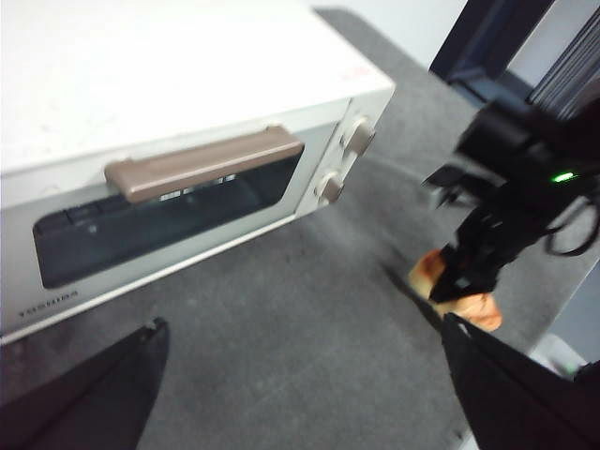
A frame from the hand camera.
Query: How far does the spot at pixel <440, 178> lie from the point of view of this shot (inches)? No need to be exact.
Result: Around 17 inches.
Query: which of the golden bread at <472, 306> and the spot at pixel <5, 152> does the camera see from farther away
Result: The golden bread at <472, 306> is more distant.
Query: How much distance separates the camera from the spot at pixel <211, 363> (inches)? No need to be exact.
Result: That's 15 inches.
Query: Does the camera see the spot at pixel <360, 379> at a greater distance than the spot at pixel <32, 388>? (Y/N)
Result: Y
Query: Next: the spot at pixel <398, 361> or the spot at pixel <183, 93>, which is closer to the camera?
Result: The spot at pixel <183, 93> is in front.
